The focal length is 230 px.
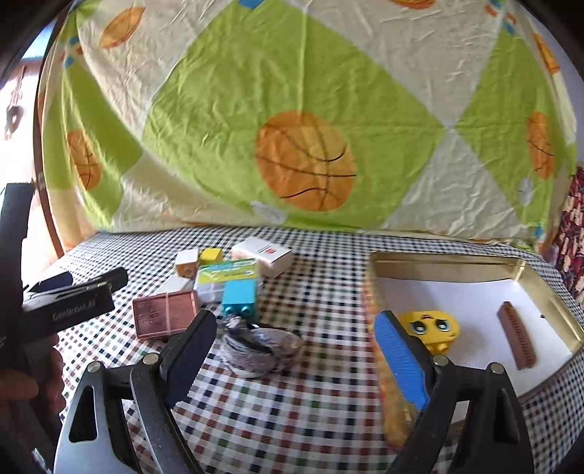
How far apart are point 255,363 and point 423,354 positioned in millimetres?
122

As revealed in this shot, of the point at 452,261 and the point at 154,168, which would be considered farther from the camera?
the point at 154,168

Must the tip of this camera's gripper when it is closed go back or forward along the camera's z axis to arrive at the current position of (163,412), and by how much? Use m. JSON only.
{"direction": "back", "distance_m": 0.085}

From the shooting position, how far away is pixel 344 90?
260 millimetres

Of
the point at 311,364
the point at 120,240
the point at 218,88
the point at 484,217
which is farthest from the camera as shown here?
the point at 120,240

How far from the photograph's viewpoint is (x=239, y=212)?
15.95 inches

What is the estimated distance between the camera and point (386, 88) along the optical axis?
250 millimetres

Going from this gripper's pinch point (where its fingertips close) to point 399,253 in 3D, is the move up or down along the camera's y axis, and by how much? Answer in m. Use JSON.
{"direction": "up", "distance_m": 0.034}

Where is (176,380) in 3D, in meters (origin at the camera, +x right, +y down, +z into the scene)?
(-0.043, 0.048, 0.064)

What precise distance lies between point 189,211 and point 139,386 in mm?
403

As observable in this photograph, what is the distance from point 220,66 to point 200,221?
0.293m

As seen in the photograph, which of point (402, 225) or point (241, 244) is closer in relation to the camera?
point (241, 244)

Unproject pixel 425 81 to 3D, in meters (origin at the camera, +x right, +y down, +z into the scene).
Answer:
(0.208, -0.269, 0.231)

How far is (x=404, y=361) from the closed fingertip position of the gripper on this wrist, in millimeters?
70

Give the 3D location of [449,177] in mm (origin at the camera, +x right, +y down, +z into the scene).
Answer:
(267, -126, 303)

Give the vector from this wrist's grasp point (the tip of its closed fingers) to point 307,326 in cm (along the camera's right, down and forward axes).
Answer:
(1.2, 3.9, 8.6)

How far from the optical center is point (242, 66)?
0.247 metres

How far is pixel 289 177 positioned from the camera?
332 millimetres

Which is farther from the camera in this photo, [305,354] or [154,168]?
[154,168]

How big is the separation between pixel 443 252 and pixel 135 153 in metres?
0.621

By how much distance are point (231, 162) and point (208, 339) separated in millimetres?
299

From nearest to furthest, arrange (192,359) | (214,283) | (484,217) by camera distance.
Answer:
(192,359) < (214,283) < (484,217)

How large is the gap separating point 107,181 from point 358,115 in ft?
1.696

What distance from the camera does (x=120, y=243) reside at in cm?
38.2

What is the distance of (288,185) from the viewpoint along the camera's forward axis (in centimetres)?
33.8

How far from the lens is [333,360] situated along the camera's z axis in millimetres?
179

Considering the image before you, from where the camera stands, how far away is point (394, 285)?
24.9cm
